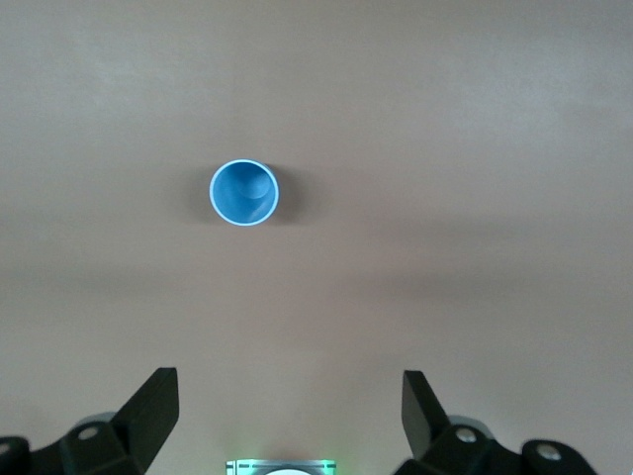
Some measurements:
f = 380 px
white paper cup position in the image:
not in this picture
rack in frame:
0
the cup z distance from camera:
0.551 m
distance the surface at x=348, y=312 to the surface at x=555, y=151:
0.390 m
